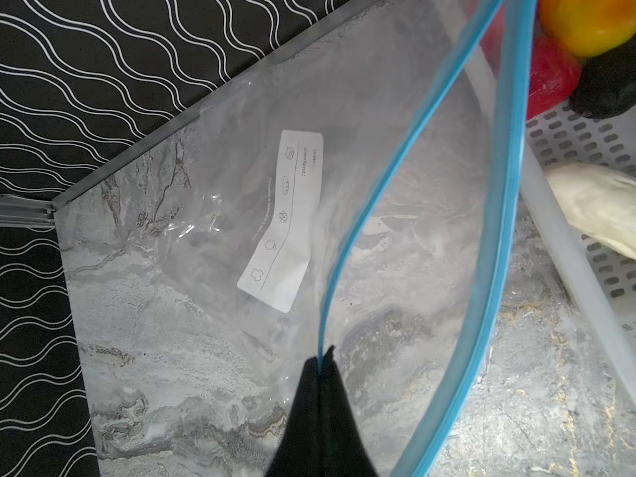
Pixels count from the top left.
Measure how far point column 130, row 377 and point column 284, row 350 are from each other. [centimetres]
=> About 23.3 centimetres.
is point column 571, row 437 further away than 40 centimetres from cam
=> No.
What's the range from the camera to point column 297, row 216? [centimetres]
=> About 31.3 centimetres.
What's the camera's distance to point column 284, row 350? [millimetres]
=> About 314 millimetres.
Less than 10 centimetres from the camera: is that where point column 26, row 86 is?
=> No.
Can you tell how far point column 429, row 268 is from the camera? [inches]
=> About 10.6 inches.
